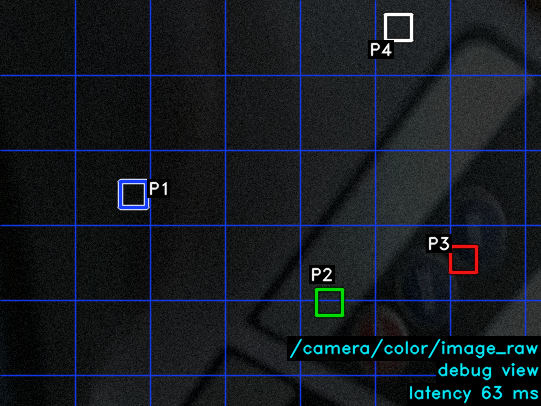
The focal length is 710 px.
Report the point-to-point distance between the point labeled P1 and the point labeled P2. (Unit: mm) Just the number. 41
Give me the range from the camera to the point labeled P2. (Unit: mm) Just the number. 131
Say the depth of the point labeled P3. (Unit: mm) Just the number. 125
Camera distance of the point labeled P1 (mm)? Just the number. 131
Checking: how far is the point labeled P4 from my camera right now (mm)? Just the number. 112
